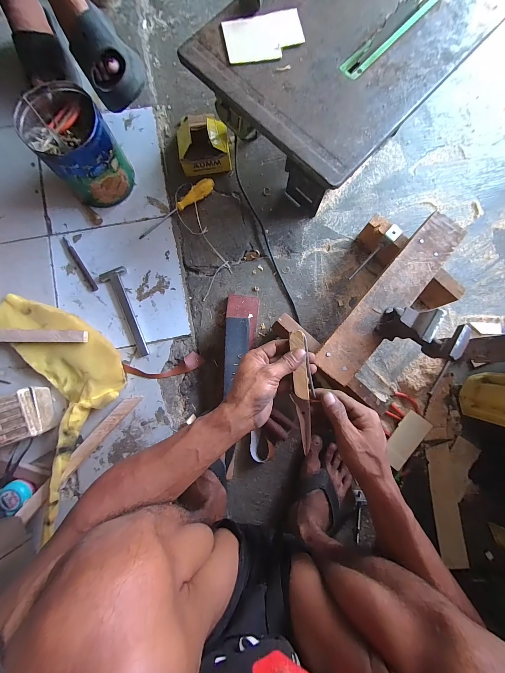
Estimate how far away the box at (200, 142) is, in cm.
59.5
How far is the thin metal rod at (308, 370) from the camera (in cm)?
36.2
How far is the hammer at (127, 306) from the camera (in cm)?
57.1
